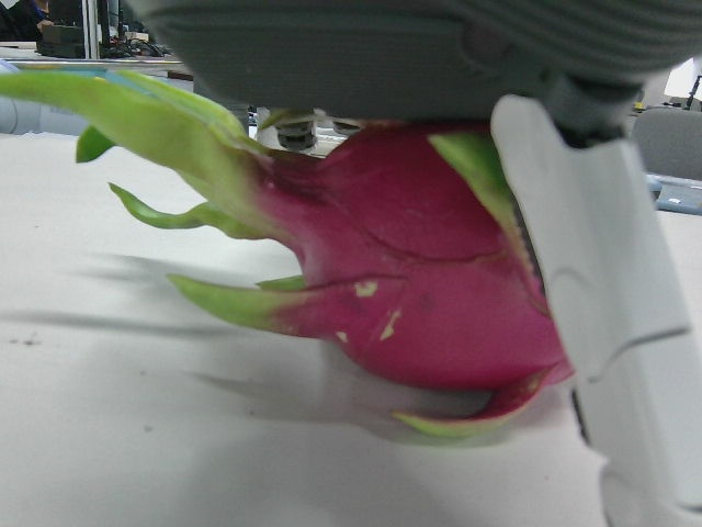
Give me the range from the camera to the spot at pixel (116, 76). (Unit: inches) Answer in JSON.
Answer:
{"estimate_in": 5.1}
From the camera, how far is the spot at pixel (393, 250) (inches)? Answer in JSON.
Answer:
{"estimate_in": 5.0}
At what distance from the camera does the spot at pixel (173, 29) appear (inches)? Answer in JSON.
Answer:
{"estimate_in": 3.1}
